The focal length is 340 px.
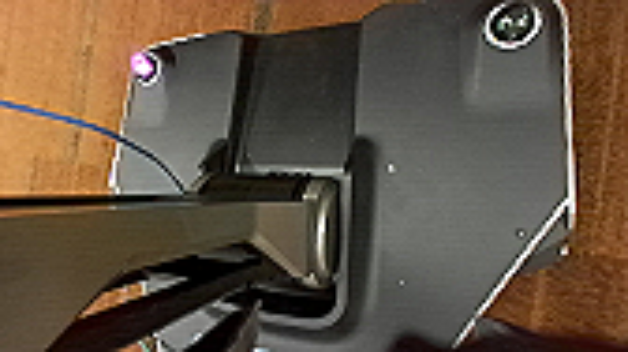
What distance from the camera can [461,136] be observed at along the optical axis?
0.378 metres

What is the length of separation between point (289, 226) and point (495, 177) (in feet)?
0.745

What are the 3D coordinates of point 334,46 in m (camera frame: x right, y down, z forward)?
(0.031, -0.186, 0.486)

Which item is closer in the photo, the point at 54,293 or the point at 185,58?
the point at 54,293

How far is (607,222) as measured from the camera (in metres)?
0.543

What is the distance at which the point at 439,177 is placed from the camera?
376mm

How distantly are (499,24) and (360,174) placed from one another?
0.745 feet

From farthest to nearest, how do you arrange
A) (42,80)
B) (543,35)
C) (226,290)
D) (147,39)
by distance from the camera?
1. (42,80)
2. (147,39)
3. (543,35)
4. (226,290)

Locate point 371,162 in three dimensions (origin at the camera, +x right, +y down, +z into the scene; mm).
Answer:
(69, -16, 399)

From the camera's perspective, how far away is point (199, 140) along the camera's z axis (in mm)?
517

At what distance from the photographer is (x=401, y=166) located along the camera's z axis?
389mm

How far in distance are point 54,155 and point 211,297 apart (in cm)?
107.8

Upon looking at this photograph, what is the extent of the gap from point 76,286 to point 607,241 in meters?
0.701

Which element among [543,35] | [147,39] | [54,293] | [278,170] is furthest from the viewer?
[147,39]

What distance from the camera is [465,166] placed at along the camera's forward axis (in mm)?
371

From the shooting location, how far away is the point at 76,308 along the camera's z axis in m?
0.145

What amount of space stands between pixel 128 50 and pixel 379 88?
870mm

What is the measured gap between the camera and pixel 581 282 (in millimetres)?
552

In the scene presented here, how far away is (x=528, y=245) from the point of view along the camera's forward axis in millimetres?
340

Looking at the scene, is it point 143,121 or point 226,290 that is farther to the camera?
point 143,121

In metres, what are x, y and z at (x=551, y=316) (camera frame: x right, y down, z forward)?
(0.399, 0.236, 0.564)

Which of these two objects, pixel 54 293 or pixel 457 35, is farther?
pixel 457 35

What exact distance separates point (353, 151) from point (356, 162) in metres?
0.015
